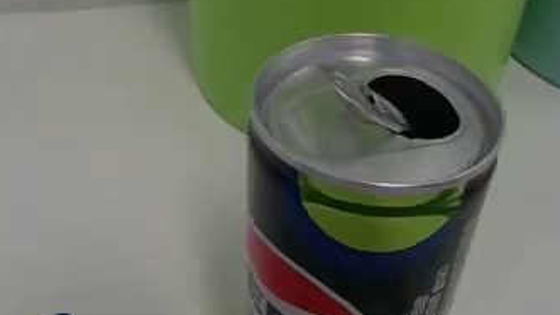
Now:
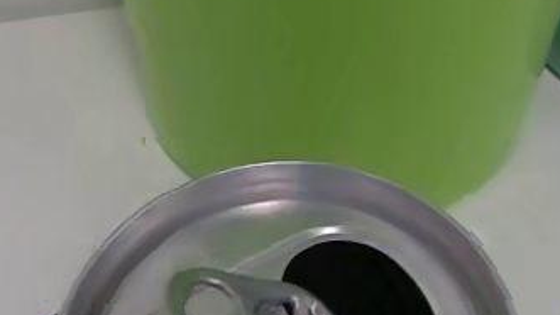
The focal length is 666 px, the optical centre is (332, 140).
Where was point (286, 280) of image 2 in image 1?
[369, 87]
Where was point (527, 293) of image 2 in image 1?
[505, 216]
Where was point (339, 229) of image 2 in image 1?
[395, 69]
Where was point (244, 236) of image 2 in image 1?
[339, 69]
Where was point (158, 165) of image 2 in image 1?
[210, 119]
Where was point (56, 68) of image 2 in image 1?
[120, 47]
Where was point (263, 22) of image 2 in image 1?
out of view
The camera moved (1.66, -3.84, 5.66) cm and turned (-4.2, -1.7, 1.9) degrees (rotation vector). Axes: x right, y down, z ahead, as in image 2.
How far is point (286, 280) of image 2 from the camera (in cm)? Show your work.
Same point in image 1: (369, 87)
Lens distortion: small
With the camera's turn undone = (369, 87) rotated by (4.2, 1.7, -1.9) degrees = (387, 36)
Parallax in y = 36 - 280 = -244 px
Pixels from centre = 36 - 140 = -104 px
Depth = (focal length * move down - pixels from centre * move ahead) / parallax = (666 * (-3.84) - (-104) * 5.66) / (-244) = (-2557.44 - (-588.64)) / (-244) = -1968.8 / (-244) = 8.1 cm
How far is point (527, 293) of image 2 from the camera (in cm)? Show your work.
Same point in image 1: (505, 216)
Lens distortion: small
With the camera's turn undone = (505, 216) rotated by (4.2, 1.7, -1.9) degrees = (527, 161)
Parallax in y = 161 - 293 = -132 px
Pixels from centre = 161 - 140 = 21 px
Depth = (focal length * move down - pixels from centre * move ahead) / parallax = (666 * (-3.84) - 21 * 5.66) / (-132) = (-2557.44 - 118.86) / (-132) = -2676.3 / (-132) = 20.3 cm
